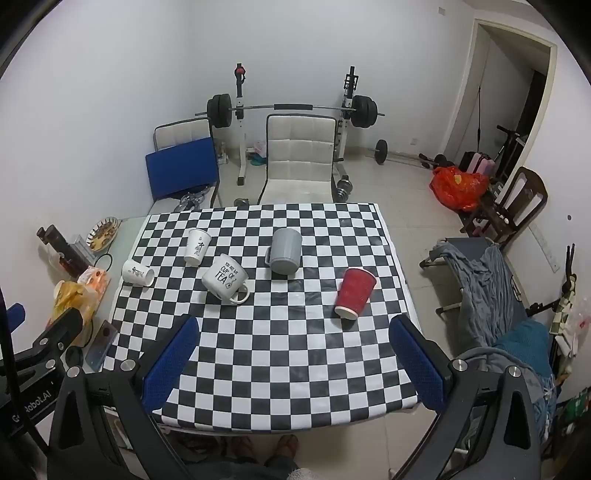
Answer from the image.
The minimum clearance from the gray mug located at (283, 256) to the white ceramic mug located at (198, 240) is 18.6 centimetres.
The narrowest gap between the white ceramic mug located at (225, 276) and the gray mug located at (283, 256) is 6.5 centimetres.
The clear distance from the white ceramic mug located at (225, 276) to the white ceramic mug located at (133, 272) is 19.9 centimetres.
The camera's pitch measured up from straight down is 40 degrees.
